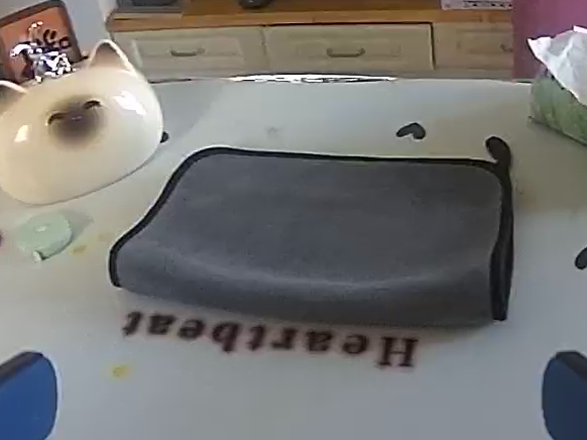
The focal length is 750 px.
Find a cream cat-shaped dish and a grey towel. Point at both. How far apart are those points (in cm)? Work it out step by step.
Cream cat-shaped dish: at (68, 134), depth ≈ 64.9 cm
Grey towel: at (326, 239), depth ≈ 57.7 cm
Offset in the image plane ≈ 24.4 cm
Depth offset = 64.9 - 57.7 = 7.2 cm
Straight-line distance = √(offset in the image plane² + depth offset²) = √(24.4² + 7.2²) = 25.4 cm
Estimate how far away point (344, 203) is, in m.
0.61
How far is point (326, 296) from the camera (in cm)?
52.0
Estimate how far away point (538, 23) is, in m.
1.62
